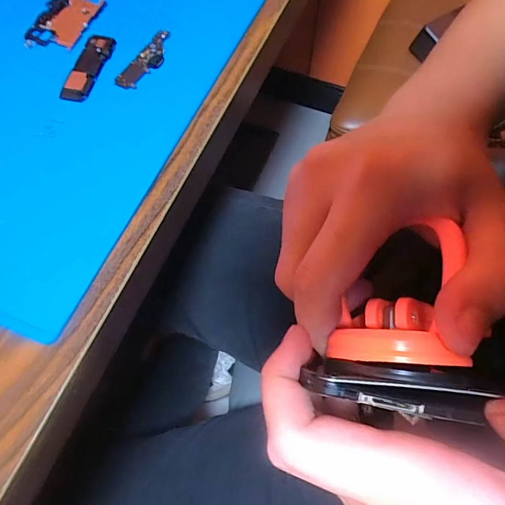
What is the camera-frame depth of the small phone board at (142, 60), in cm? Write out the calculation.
Opposite edges: (169, 32), (119, 87)
Physical span parallel to the image plane ≈ 5.7 cm
Span in pixels = sqrt((169 - 119)^2 + (87 - 32)^2) = 74 px
Focal length ≈ 400 px
Depth = focal length * physical span / span in pixels = 400 * 5.7 / 74 = 30.8 cm
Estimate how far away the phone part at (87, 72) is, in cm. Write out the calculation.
Opposite edges: (105, 36), (70, 101)
Physical span parallel to the image plane ≈ 5.6 cm
Span in pixels = sqrt((105 - 70)^2 + (101 - 36)^2) = 74 px
Depth = focal length * physical span / span in pixels = 400 * 5.6 / 74 = 30.3 cm
